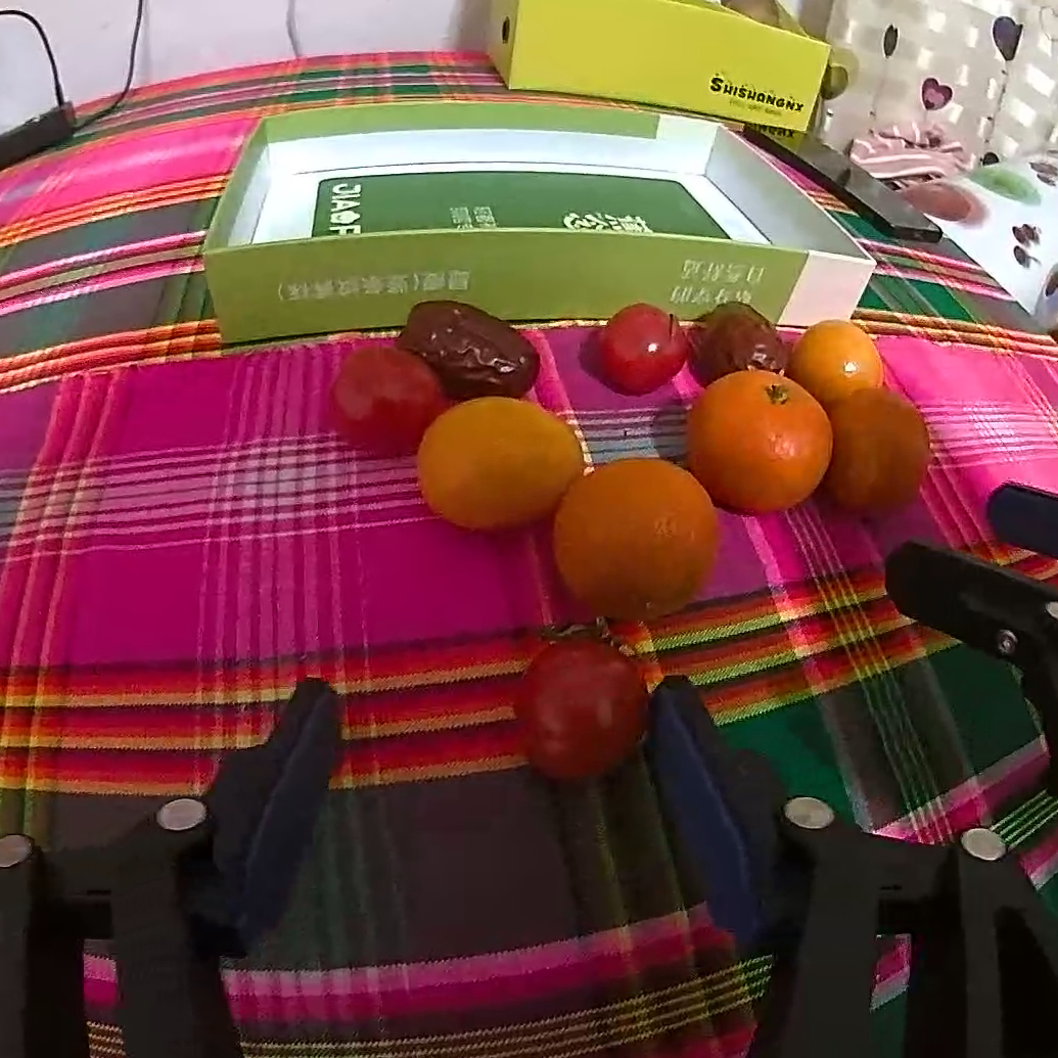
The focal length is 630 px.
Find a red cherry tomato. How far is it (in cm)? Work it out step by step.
Position in the image: (643, 340)
Opposite edges: (618, 312), (661, 384)
Apparent size = √((661 − 618)² + (384 − 312)²) = 84 px
True size ≈ 2.5 cm
Distance = focal length × true size / apparent size = 630 × 2.5 / 84 = 18.8 cm
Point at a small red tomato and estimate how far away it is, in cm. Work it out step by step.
Position in the image: (581, 696)
Opposite edges: (563, 639), (600, 773)
Apparent size = √((600 − 563)² + (773 − 639)²) = 139 px
True size ≈ 2.6 cm
Distance = focal length × true size / apparent size = 630 × 2.6 / 139 = 11.8 cm
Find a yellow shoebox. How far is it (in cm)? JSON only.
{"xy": [608, 13], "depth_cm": 35.0}
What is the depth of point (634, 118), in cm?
27.5
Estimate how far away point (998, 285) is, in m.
0.307
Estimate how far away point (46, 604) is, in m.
0.131
